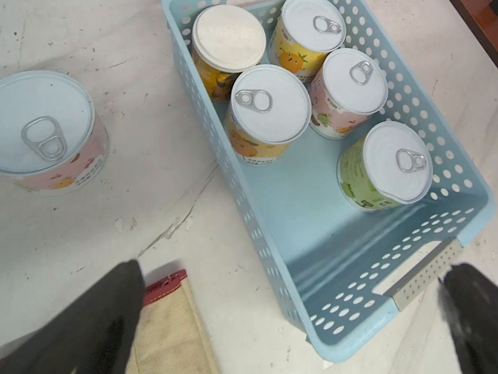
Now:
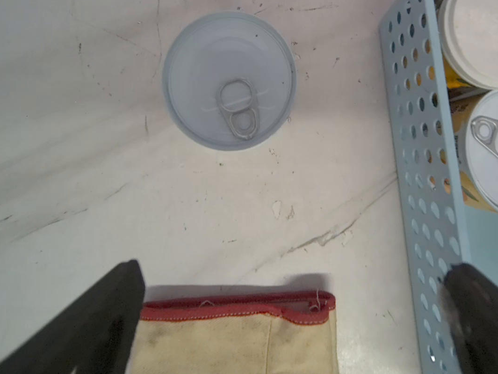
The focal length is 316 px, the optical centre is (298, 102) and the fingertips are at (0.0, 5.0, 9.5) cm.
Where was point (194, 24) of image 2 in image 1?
out of view
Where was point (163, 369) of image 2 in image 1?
out of view
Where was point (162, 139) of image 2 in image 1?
out of view
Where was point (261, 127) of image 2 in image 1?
[69, 147]
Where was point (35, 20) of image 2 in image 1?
out of view
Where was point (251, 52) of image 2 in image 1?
[48, 97]
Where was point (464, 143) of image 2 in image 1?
[234, 110]
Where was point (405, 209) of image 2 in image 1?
[227, 181]
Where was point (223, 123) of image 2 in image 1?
[32, 153]
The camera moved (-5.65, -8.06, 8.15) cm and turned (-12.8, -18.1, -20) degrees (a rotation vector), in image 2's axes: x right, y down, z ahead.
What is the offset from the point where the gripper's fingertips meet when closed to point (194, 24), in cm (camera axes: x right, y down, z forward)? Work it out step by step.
In image 1: out of view, so can't triangulate
Depth by eye ≈ 17.8 cm
Right of the camera ≈ -5.8 cm
Down from the camera ≈ -4.1 cm
From the fingertips = (right, down, depth) - fingertips = (-5.8, -4.1, 17.8) - (0.0, 5.0, 9.5) = (-5.8, -9.1, 8.3) cm
Would the fingertips close on that exact spot? no
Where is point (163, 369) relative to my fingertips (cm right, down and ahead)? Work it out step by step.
In image 1: out of view, so can't triangulate
Depth by eye ≈ 19.3 cm
Right of the camera ≈ -8.2 cm
Down from the camera ≈ 15.3 cm
From the fingertips = (right, down, depth) - fingertips = (-8.2, 15.3, 19.3) - (0.0, 5.0, 9.5) = (-8.2, 10.3, 9.8) cm
Would the fingertips close on that exact spot? no
